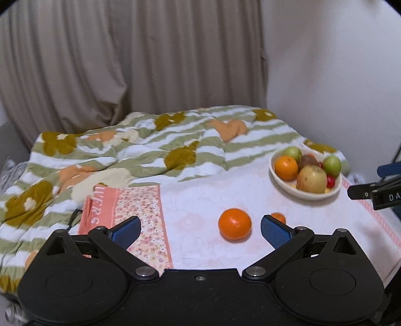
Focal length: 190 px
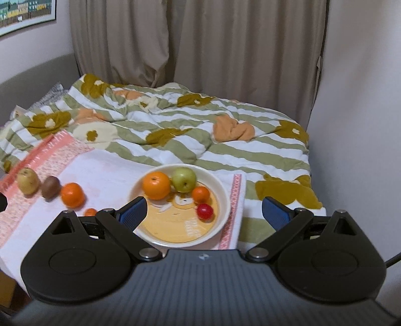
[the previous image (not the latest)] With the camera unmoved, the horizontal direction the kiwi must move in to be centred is left.
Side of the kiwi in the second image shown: left.
